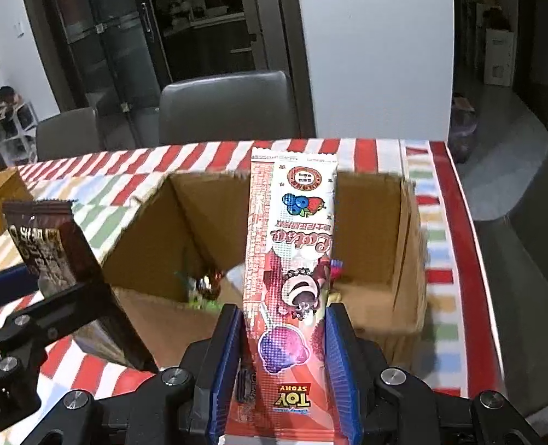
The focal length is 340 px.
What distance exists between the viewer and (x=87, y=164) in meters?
0.78

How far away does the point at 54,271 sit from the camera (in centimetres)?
13.6

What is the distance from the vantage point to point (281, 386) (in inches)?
4.18

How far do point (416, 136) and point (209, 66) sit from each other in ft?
9.00

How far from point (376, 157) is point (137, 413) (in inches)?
22.60

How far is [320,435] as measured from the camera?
10.0 cm

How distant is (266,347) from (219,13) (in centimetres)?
390.9

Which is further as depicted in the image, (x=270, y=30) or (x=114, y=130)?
(x=114, y=130)

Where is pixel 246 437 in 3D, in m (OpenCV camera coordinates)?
(-0.010, 0.076, 0.102)

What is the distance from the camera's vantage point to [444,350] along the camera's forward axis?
28.8 centimetres

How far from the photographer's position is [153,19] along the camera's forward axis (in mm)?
1356

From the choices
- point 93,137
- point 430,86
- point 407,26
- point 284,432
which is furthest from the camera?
point 430,86

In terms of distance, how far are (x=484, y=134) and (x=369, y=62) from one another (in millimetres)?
1346

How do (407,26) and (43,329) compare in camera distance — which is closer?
(43,329)

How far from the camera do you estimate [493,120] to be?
6.973ft

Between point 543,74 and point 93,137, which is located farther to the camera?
point 543,74

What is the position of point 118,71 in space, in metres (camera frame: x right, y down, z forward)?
(-0.884, -0.852, 1.627)

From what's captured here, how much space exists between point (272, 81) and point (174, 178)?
1.668 feet

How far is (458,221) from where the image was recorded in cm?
41.6

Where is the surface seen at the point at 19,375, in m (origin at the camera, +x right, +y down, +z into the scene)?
(-0.077, 0.046, 0.072)

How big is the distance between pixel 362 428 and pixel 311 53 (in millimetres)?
1380

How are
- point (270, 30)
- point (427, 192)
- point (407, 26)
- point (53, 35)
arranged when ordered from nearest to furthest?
point (427, 192), point (407, 26), point (270, 30), point (53, 35)

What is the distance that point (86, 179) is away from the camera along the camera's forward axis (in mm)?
717
